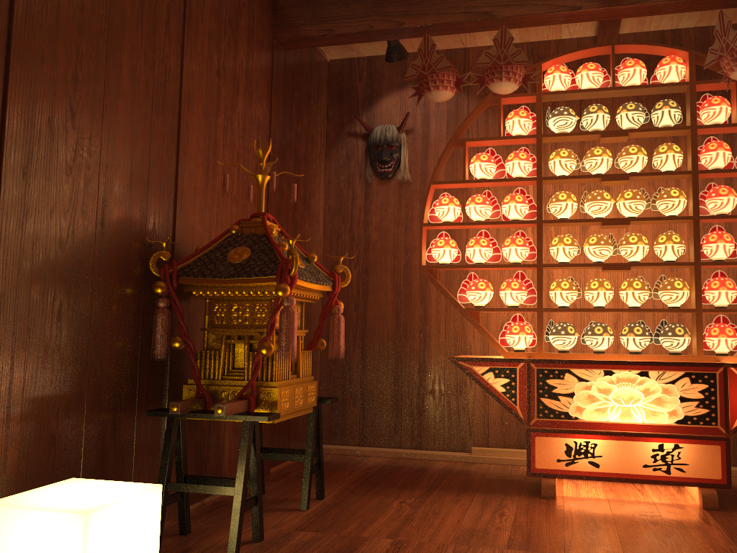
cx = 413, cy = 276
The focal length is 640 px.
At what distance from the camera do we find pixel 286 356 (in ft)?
7.16

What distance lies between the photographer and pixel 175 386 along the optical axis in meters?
2.50

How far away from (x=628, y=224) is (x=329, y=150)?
1997 mm

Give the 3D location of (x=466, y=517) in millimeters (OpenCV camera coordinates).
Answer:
(215, 964, 2547)

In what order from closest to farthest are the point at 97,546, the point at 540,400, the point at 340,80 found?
the point at 97,546 < the point at 540,400 < the point at 340,80

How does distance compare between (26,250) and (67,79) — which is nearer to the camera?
(26,250)

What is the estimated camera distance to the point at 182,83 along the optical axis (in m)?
2.57

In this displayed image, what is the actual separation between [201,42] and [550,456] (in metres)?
2.40

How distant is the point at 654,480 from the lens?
112 inches

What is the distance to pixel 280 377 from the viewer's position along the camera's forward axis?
234 cm

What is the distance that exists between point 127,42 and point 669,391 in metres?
2.62

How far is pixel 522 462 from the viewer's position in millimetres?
3575

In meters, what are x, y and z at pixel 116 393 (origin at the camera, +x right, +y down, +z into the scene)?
(-1.02, 0.40, 2.18)

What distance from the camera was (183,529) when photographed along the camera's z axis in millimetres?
2271

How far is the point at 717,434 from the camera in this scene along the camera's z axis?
2798 millimetres

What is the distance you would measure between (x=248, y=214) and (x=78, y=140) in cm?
114

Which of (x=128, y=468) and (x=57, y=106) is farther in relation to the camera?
(x=128, y=468)

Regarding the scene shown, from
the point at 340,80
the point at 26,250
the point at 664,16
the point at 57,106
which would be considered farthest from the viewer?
the point at 340,80

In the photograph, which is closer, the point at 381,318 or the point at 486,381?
the point at 486,381

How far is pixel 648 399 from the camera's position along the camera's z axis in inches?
113

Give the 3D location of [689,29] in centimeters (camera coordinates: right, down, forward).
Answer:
(161, -144, 372)

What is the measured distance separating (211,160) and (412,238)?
1.49 m
